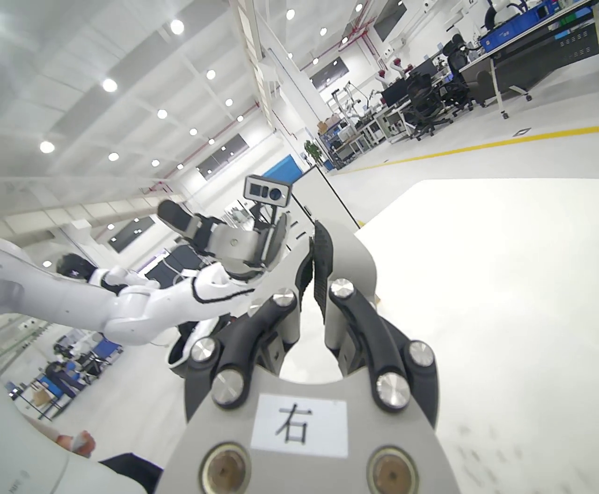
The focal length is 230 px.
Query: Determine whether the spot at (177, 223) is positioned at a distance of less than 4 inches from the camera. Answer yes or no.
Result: no
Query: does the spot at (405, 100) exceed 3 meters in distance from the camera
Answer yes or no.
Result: yes
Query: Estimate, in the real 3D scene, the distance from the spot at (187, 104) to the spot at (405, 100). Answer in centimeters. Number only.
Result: 442.0
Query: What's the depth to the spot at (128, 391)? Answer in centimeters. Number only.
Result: 273.4
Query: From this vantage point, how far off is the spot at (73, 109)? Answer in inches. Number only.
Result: 111.5
